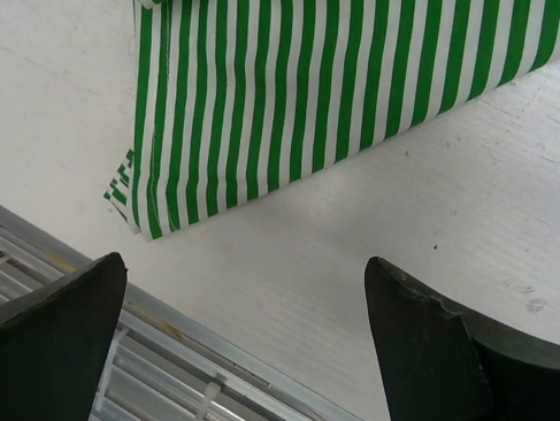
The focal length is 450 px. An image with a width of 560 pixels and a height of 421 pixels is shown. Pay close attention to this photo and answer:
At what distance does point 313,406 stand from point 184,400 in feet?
0.272

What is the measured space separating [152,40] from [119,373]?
203mm

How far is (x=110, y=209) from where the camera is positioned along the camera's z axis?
9.73 inches

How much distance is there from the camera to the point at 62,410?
102 millimetres

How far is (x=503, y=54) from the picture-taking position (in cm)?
16.7

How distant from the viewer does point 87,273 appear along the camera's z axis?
0.392 ft

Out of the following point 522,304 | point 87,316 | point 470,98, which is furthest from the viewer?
point 522,304

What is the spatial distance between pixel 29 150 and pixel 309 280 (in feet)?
0.578

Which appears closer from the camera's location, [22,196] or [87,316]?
[87,316]

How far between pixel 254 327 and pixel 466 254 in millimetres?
112

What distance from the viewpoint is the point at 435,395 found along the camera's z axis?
0.091 metres

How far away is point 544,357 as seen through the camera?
0.070 meters

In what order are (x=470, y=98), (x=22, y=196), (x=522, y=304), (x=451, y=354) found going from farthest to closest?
1. (x=22, y=196)
2. (x=522, y=304)
3. (x=470, y=98)
4. (x=451, y=354)

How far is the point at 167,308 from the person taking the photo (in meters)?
0.255

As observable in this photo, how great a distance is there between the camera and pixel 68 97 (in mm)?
236

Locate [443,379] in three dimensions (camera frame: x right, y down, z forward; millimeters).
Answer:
(32, 33, 88)

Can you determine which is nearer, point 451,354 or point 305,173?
point 451,354

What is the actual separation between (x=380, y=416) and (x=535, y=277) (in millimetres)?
105

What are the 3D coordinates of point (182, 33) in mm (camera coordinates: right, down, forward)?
(-45, -81, 207)

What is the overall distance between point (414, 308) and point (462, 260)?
10.7 cm

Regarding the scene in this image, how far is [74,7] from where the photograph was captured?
0.221 metres

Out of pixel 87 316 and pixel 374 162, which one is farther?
pixel 374 162

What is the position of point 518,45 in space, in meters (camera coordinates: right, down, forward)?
(0.085, -0.059, 0.164)
